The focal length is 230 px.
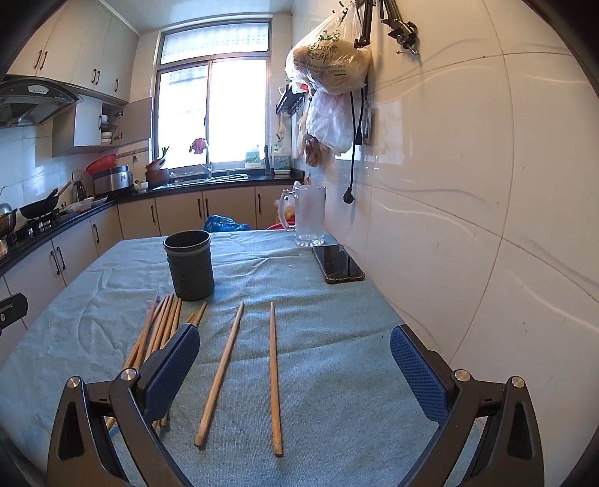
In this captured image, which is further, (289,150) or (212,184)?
(289,150)

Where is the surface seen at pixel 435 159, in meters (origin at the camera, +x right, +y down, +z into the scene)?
(0.278, -0.198, 0.364)

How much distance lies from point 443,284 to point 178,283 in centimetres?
48.6

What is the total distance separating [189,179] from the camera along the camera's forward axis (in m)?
1.836

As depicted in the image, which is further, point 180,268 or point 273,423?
point 180,268

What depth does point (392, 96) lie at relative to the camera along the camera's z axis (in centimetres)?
44.2

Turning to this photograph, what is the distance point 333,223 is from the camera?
1.018 m

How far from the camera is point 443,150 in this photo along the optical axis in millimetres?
336

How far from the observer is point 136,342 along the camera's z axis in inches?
10.04

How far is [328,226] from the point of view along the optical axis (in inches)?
43.36

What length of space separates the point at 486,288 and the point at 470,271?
0.153 ft

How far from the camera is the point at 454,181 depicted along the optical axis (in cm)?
32.7

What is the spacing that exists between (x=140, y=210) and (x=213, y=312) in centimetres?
152.6

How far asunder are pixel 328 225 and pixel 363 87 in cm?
66.3

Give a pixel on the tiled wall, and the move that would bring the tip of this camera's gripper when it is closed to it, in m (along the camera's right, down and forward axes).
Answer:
(468, 187), offset (0.294, -0.158, 0.168)

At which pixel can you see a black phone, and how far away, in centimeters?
(338,263), 48.3 centimeters

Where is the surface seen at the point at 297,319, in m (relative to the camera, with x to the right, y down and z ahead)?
(0.002, 0.089, 0.331)

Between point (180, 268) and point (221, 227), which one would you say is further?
point (221, 227)

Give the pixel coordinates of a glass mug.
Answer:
(309, 215)

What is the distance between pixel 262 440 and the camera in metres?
0.161
